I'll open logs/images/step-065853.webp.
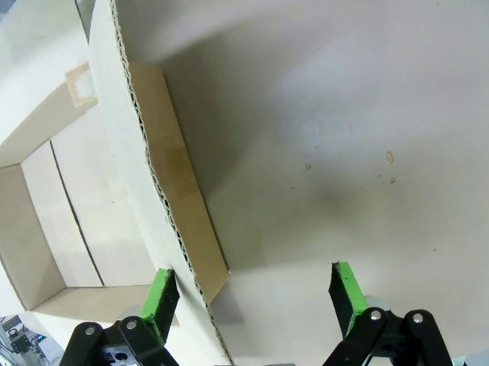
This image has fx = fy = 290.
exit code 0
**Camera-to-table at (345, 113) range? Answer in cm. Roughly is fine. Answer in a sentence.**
I'd say 25 centimeters.

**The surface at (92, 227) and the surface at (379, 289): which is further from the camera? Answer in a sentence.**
That's the surface at (92, 227).

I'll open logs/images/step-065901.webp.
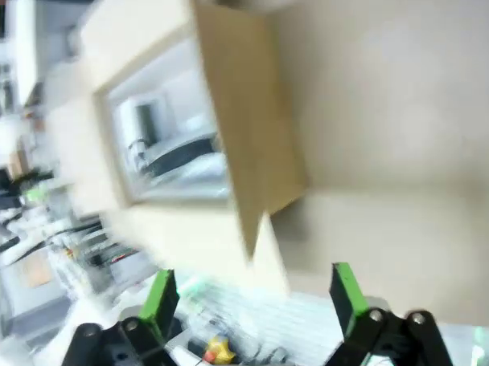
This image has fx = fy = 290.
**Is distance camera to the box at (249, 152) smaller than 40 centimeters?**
yes

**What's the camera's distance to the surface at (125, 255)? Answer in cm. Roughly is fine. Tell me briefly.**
Looks like 231 centimeters.

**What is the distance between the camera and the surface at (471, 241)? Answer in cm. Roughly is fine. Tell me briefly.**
About 26 centimeters from the camera.

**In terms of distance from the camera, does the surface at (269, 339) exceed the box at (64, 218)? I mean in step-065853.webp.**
no

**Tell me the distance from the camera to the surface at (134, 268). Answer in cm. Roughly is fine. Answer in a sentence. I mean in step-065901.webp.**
It's roughly 233 centimeters from the lens.

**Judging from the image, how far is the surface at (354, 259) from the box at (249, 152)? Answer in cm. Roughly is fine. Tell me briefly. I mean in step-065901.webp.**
Somewhere around 21 centimeters.

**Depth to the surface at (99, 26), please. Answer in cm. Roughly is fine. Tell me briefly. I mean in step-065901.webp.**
Estimated at 41 centimeters.

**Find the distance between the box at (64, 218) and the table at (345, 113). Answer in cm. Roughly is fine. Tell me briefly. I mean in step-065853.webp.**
Roughly 42 centimeters in a straight line.

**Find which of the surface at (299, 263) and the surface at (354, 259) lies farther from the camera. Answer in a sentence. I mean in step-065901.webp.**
The surface at (299, 263) sits farther back.

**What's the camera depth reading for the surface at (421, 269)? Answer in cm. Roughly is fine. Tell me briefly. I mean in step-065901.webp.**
Maybe 31 centimeters.

